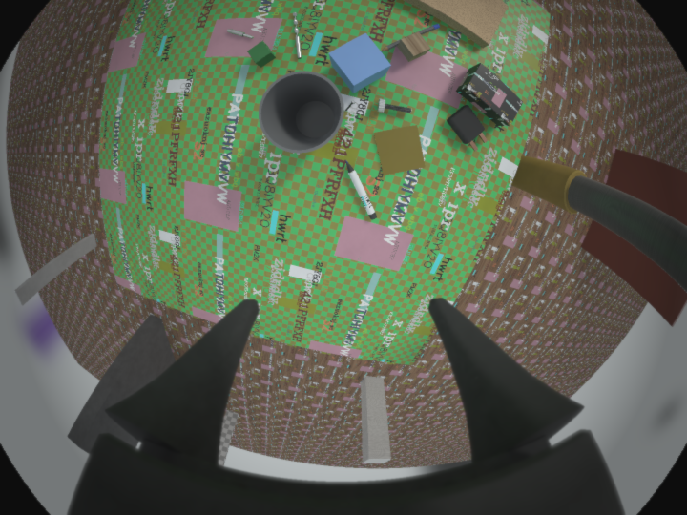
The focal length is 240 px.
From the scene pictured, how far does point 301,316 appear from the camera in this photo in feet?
1.532

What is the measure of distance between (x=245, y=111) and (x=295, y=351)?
1457 millimetres

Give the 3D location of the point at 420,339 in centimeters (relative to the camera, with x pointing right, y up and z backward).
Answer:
(16.9, -18.1, -49.5)

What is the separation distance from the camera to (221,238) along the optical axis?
39.2 cm

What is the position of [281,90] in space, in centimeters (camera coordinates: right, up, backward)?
(-6.6, 17.7, -20.9)

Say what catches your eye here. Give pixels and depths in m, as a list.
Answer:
- bolt (391, 107): 0.281 m
- charger (467, 126): 0.279 m
- block (261, 54): 0.233 m
- tile (399, 150): 0.317 m
- cup (301, 112): 0.293 m
- cube (359, 62): 0.221 m

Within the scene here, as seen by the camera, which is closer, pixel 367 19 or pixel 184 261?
pixel 367 19

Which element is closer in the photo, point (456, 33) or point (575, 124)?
point (456, 33)

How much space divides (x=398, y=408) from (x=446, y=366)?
684 millimetres

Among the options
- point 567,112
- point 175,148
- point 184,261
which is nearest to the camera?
point 175,148

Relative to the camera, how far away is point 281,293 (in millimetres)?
442

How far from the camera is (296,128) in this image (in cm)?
29.9

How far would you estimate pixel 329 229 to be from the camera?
0.381 m

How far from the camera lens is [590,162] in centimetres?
81.6

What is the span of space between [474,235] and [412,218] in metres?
0.120

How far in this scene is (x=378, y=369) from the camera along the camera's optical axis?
61.20 inches

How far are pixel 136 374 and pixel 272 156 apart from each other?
1.781 metres

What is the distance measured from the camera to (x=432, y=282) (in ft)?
1.390
